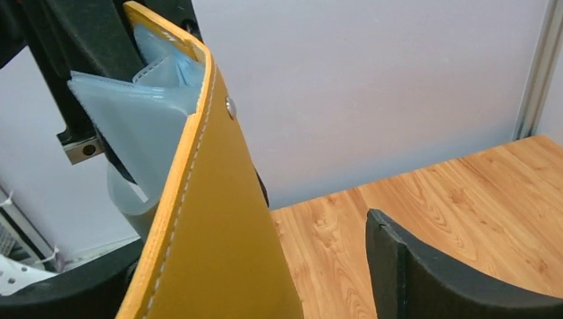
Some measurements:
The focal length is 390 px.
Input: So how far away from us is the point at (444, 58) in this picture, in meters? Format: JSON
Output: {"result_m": 0.699}
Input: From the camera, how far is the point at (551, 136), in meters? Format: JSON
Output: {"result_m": 0.788}
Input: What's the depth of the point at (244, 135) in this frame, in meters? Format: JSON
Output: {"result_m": 0.695}
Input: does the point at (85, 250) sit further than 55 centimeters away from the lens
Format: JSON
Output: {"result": true}
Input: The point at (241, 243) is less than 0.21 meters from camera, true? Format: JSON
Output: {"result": true}
